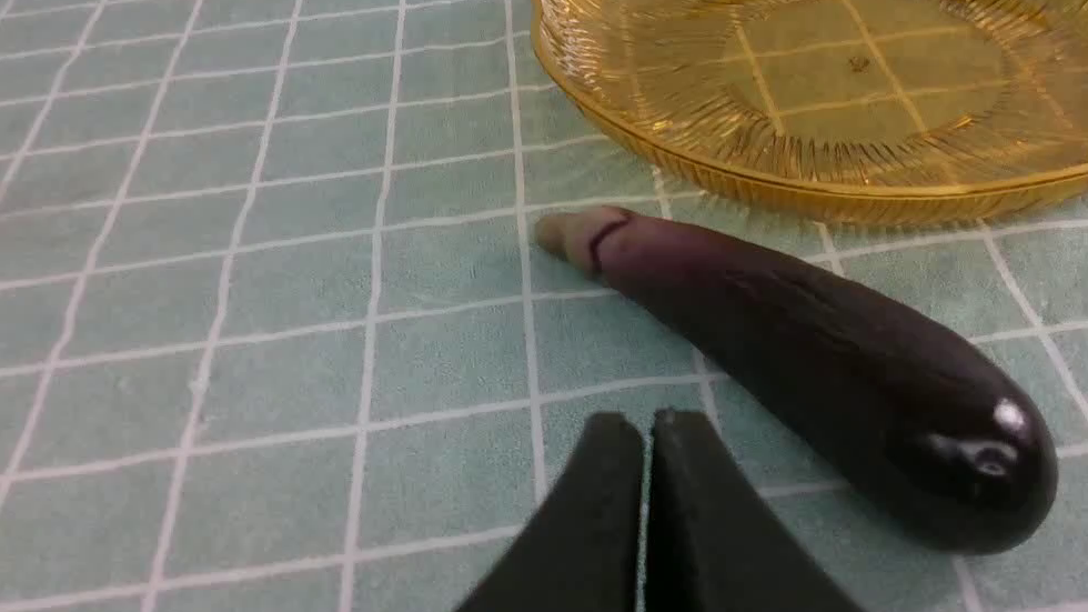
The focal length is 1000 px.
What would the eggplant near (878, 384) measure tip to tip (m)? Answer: 0.124 meters
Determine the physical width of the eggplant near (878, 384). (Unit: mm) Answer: 38 millimeters
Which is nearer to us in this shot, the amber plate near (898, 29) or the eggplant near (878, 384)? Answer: The eggplant
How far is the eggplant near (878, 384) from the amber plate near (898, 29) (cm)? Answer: 21.5 centimeters
